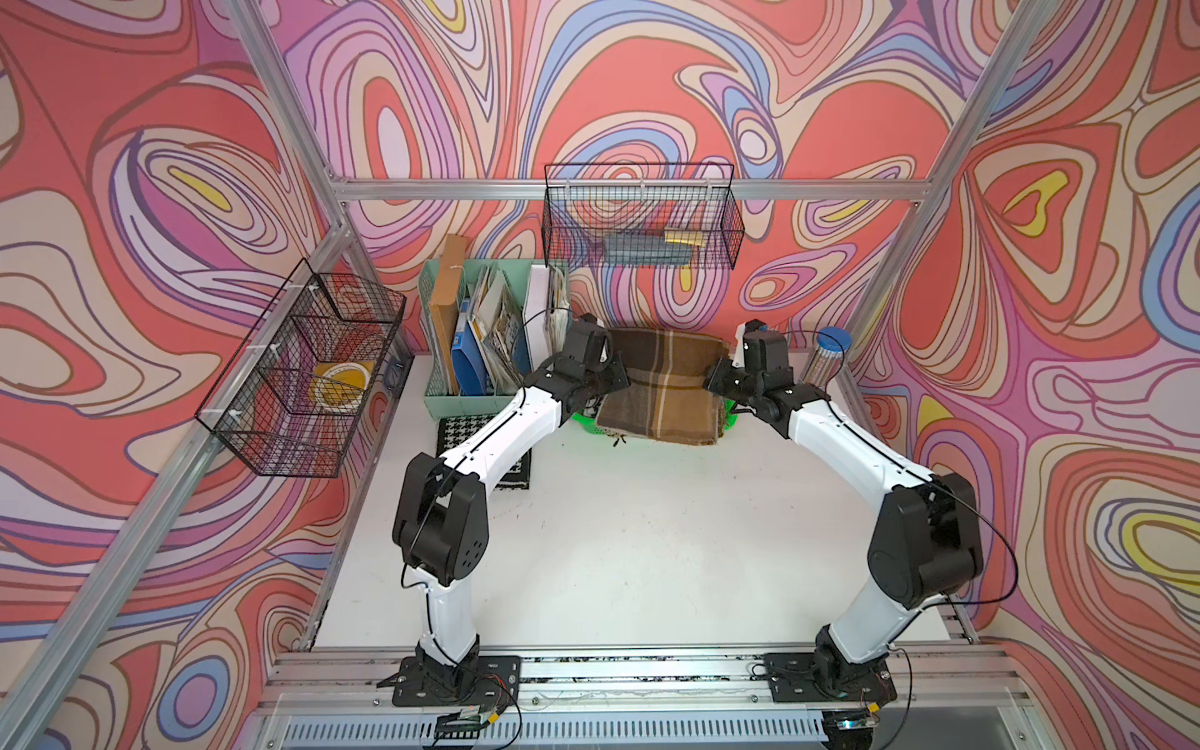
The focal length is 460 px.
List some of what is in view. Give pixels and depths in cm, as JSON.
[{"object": "aluminium base rail", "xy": [652, 697], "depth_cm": 74.0}, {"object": "brown cardboard folder", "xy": [445, 308], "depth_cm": 84.7}, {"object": "blue folder", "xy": [471, 375], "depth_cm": 98.0}]
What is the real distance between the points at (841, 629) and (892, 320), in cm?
73.9
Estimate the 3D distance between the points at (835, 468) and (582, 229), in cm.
71.2
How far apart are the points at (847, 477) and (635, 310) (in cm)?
72.3
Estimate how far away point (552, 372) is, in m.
0.677
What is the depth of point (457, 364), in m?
0.956
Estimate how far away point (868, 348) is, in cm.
116.2
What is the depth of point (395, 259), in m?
1.039
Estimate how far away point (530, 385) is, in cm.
64.3
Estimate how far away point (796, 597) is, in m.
0.835
